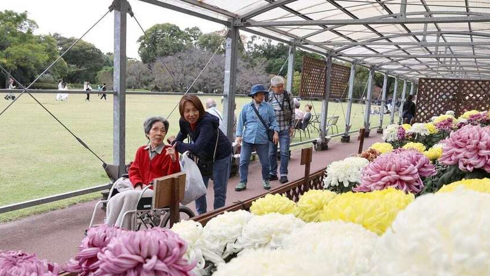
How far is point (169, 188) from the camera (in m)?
2.13
